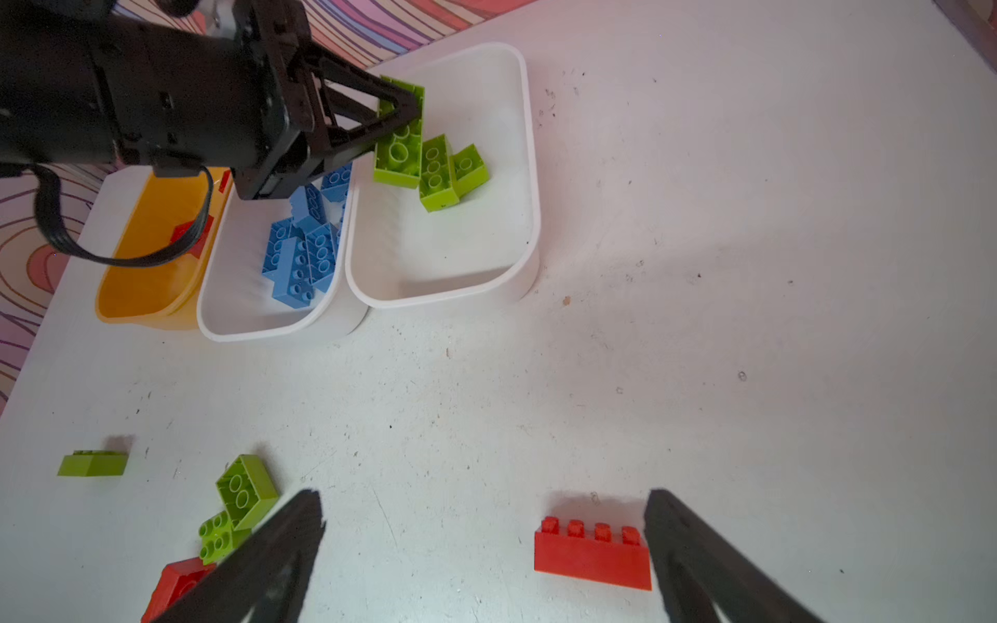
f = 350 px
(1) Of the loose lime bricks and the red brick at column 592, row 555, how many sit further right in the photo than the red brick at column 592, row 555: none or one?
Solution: None
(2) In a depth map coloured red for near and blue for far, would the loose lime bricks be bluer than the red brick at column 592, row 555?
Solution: Yes
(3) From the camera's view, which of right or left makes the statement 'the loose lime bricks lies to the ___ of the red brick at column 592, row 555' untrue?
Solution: Right
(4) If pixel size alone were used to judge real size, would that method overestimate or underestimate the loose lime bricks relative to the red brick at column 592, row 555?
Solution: Underestimate
